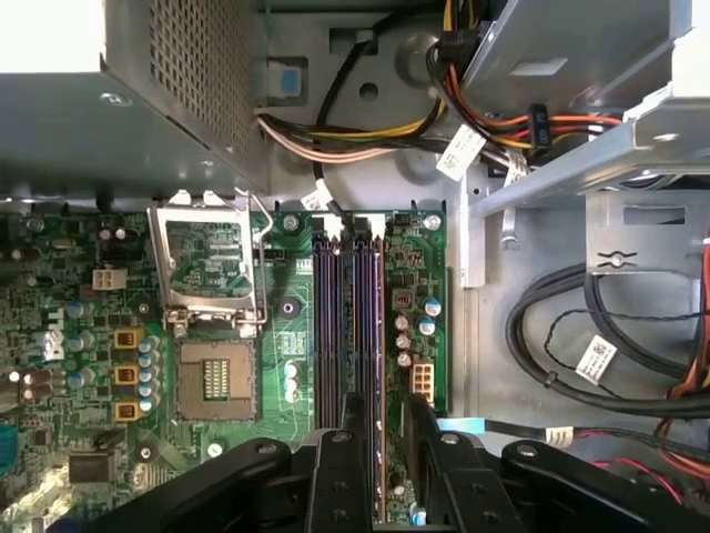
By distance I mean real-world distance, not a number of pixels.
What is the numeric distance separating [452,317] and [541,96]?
0.376 ft

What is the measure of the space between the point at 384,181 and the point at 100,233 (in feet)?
0.48

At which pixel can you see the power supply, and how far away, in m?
[67,122], 0.111 m

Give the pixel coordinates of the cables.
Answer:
(516, 334)

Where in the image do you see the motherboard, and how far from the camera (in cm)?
[67,365], 22.6 cm

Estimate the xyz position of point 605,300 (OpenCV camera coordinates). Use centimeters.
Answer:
(13.5, 1.6, 23.5)

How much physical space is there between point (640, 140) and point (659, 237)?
0.11 metres

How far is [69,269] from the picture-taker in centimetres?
22.6

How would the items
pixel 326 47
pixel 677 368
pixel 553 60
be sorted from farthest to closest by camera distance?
1. pixel 326 47
2. pixel 677 368
3. pixel 553 60

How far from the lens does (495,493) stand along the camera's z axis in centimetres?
8.3

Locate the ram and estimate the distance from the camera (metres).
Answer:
(382,321), 0.210 metres

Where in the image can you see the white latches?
(377, 228)

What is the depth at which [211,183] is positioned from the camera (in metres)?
0.19

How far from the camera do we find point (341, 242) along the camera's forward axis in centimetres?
21.5

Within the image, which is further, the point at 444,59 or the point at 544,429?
the point at 544,429

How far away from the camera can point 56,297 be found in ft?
0.74

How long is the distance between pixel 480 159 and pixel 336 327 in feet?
0.36

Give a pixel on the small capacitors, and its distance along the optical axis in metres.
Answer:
[428, 328], 0.217 metres

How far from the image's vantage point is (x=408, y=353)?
0.709 ft

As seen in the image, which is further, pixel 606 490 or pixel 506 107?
pixel 506 107

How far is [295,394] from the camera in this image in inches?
8.91

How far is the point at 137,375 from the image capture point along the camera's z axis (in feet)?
0.72

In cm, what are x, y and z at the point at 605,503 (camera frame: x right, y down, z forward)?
(4.7, 4.4, 8.2)
